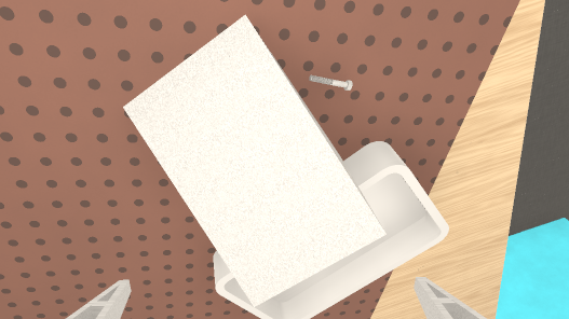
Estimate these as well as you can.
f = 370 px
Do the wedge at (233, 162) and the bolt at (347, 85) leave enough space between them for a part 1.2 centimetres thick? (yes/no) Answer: No
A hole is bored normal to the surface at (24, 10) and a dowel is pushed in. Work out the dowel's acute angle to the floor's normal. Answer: 0 deg
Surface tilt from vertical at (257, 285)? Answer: 56 deg
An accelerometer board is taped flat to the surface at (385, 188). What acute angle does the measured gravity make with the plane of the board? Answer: 90 deg
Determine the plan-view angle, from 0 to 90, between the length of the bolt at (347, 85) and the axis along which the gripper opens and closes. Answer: 16 deg
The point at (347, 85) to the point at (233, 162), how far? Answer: 7.0 centimetres
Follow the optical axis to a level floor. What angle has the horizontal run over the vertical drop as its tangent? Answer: 37 deg
